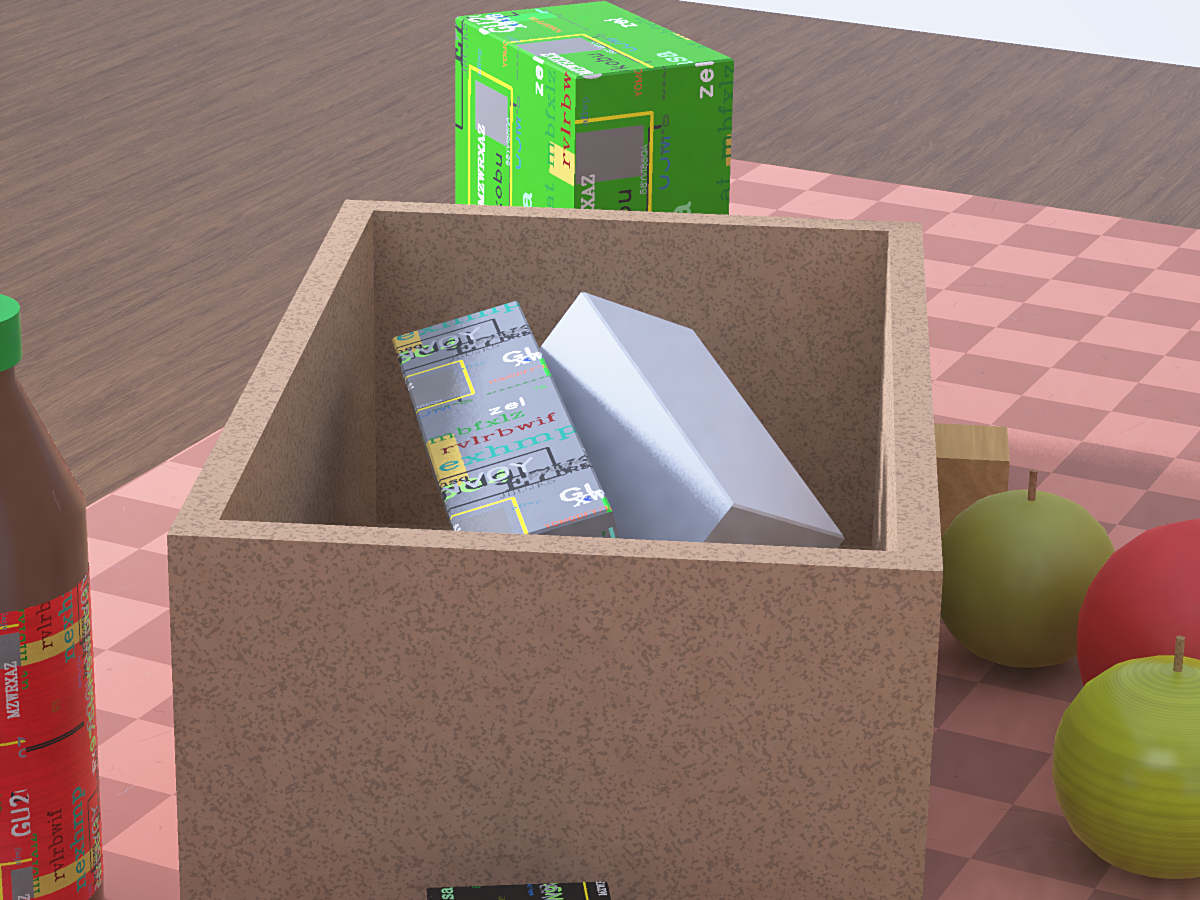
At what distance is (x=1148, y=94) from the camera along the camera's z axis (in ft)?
17.15

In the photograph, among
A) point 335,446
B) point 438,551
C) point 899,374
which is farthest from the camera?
point 335,446

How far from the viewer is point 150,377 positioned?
12.684 ft

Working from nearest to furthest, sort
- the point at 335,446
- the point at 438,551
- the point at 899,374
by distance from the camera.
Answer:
the point at 438,551 < the point at 899,374 < the point at 335,446

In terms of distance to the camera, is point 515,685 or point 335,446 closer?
point 515,685

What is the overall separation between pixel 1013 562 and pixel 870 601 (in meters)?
0.20

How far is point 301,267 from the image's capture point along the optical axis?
4.28m

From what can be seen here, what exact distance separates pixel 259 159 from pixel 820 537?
390.7 cm

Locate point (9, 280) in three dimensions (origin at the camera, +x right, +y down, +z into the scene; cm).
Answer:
(-80.0, -23.0, 420.9)

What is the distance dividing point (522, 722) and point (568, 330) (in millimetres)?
196

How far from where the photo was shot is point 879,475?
1.03m

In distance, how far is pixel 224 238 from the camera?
4399mm

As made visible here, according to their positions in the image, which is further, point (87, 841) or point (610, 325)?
point (610, 325)

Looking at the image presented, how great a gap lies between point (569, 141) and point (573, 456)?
23.7cm

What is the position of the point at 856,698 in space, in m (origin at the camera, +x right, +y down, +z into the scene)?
(0.066, 0.064, 0.805)

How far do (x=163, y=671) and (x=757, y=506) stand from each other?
0.21 meters

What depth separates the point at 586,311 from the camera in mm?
974

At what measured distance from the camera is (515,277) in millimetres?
1075

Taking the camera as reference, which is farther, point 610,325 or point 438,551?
point 610,325

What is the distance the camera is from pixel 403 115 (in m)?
5.02

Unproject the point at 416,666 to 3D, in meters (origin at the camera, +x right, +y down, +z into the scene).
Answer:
(-0.048, 0.057, 0.812)

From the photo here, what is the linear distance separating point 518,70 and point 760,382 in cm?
15.3

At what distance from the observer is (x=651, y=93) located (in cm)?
111.1
